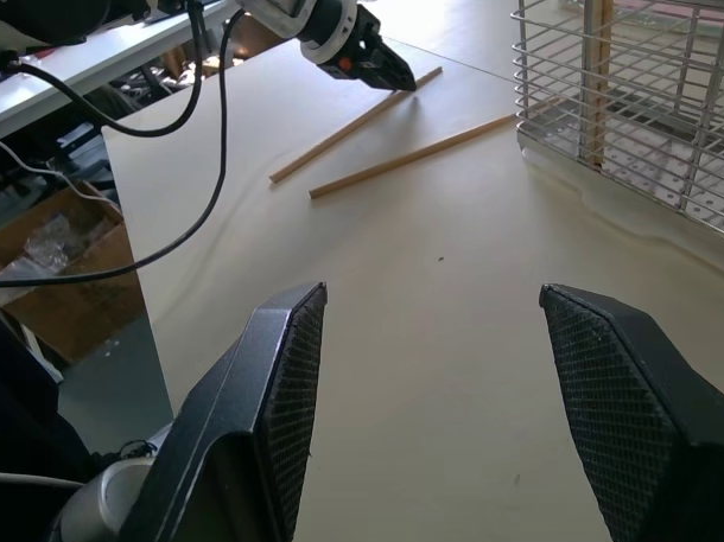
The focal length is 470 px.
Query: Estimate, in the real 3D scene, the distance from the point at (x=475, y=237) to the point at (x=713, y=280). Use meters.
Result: 0.135 meters
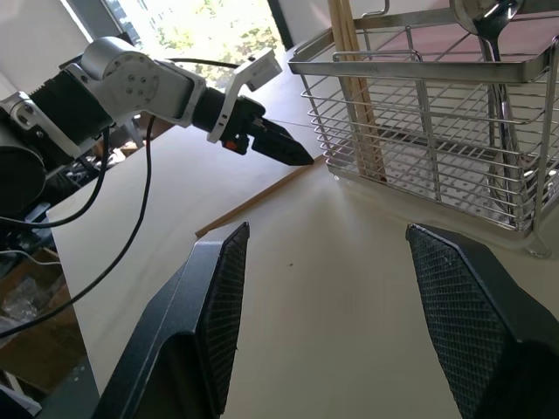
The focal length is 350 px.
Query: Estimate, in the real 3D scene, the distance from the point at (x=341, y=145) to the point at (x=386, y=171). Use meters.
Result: 0.060 meters
